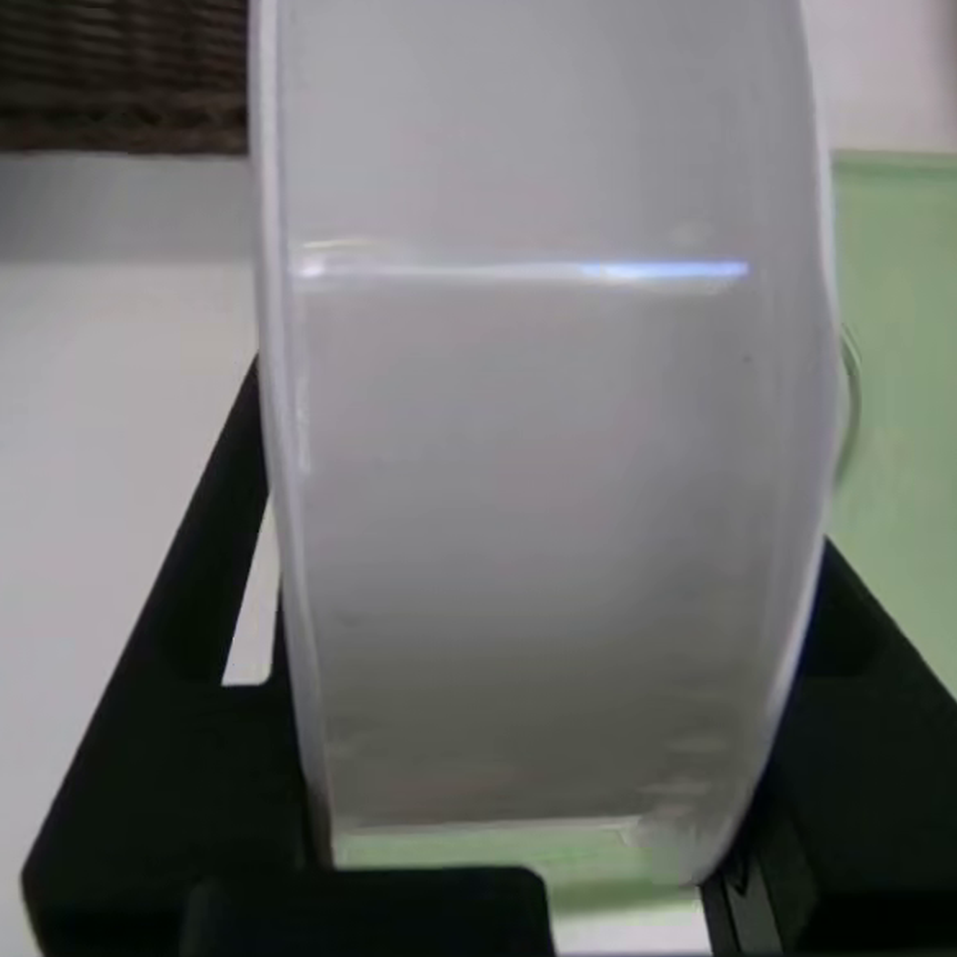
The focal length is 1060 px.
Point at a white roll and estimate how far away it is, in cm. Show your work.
Location: (546, 263)
Opposite edges: (265, 347), (836, 327)
Apparent size = sqrt((836 - 265)^2 + (347 - 327)^2) = 571 px
Actual size ≈ 3.8 cm
Distance = focal length * actual size / apparent size = 1060 * 3.8 / 571 = 7.1 cm
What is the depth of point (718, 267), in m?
0.07
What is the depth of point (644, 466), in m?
0.07
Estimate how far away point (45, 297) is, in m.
0.35
